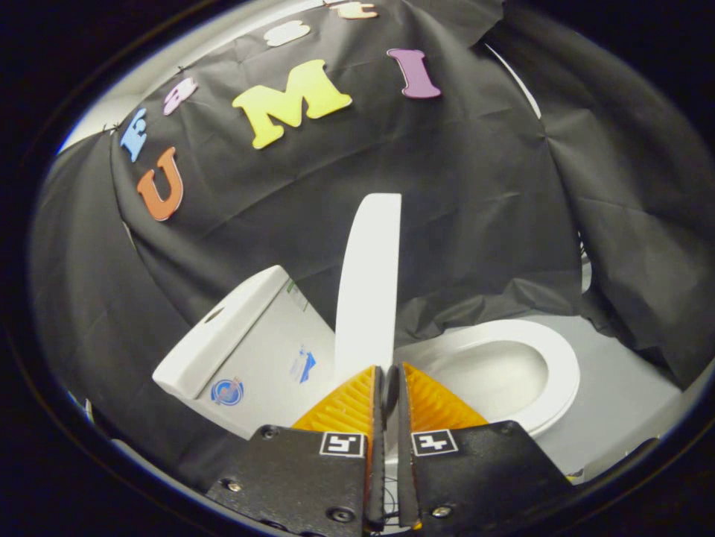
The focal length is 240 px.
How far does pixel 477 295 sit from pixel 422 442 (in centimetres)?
110.6

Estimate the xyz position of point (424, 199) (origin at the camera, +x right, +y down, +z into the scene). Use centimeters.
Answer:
(25.1, -30.7, 86.7)

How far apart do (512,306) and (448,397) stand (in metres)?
1.115

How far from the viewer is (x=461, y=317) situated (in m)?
1.050

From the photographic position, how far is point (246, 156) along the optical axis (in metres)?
0.732

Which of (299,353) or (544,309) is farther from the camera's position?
(544,309)

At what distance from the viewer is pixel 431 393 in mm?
101

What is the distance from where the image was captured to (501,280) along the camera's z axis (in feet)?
3.136

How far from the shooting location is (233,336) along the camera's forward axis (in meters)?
0.299

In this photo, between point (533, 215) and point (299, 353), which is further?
point (533, 215)

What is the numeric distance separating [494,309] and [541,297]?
0.827ft

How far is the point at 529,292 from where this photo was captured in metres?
0.916

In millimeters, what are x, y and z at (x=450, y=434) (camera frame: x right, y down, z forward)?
(30, 68, 60)

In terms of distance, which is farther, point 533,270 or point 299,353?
point 533,270

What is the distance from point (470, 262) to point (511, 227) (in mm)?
257

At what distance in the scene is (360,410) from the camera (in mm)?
91

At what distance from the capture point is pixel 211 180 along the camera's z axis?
75.9 centimetres
